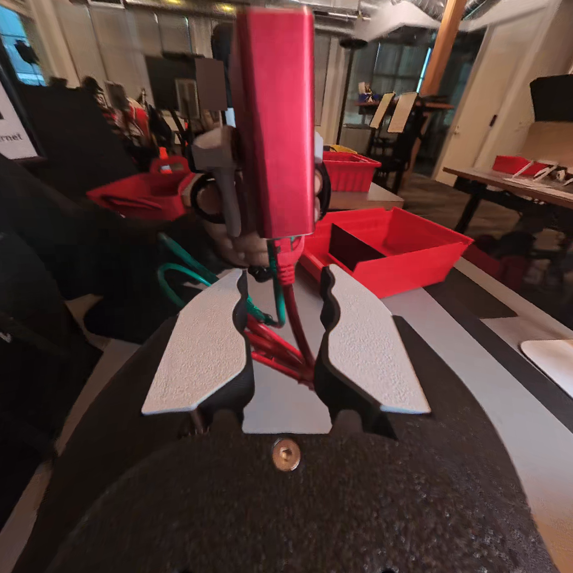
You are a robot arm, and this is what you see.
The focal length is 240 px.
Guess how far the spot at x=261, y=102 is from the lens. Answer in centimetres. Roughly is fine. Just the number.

8

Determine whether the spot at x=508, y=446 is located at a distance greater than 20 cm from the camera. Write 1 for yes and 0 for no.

1

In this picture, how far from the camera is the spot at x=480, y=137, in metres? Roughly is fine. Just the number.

4.26

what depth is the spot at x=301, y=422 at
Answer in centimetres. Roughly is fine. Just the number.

27

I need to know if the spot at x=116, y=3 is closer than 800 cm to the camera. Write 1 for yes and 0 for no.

1

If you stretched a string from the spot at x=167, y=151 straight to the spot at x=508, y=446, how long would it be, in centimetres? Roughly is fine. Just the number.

459

